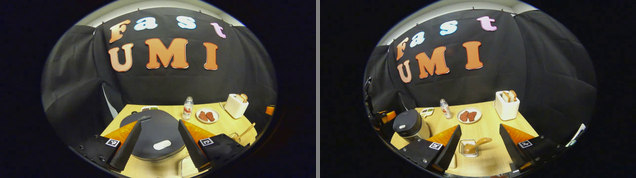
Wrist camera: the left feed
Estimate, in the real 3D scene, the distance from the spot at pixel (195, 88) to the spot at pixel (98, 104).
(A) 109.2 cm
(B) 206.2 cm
(A)
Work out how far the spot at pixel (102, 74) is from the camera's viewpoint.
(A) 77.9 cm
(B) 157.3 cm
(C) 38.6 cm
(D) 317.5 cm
(A)
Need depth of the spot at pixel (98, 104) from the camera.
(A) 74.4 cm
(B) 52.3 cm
(A)
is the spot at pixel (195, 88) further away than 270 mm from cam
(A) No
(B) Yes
(B)
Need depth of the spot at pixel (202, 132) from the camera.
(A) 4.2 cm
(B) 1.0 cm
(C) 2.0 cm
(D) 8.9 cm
(D)
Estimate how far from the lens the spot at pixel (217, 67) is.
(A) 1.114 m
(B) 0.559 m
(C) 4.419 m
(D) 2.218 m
(B)
